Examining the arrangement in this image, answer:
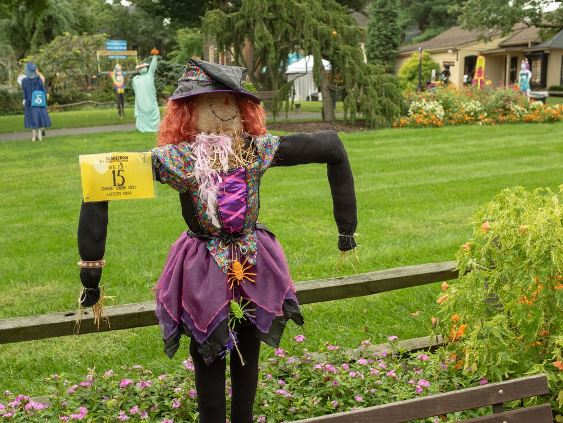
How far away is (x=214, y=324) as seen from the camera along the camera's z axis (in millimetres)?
2383

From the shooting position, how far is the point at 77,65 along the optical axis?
3371 cm

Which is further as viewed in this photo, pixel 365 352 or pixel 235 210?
pixel 365 352

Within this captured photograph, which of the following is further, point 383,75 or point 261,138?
point 383,75

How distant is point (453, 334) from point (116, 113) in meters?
21.9

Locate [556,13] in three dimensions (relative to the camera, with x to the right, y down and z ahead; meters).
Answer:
(11.89, -8.55, 26.01)

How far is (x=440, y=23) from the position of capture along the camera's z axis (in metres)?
57.0

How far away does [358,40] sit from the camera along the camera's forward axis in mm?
14744

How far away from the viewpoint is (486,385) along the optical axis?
2264 millimetres

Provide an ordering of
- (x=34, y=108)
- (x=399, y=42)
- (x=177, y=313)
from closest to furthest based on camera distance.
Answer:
(x=177, y=313), (x=34, y=108), (x=399, y=42)

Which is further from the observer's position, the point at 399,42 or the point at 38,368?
the point at 399,42

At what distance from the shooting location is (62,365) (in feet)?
12.9

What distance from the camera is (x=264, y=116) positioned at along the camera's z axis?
2826 mm

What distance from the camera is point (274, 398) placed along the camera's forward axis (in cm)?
325

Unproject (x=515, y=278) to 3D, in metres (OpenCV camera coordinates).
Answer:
(1.14, 0.33, 2.94)

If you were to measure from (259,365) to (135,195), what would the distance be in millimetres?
1633

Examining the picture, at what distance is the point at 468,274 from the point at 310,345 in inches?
52.7

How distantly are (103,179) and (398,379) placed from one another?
2.02 m

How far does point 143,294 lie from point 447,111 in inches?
483

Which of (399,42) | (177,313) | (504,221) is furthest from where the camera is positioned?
(399,42)

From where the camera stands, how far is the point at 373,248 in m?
5.88

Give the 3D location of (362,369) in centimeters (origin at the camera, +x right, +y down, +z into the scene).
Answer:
(47, 92, 351)

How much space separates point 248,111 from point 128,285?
116 inches
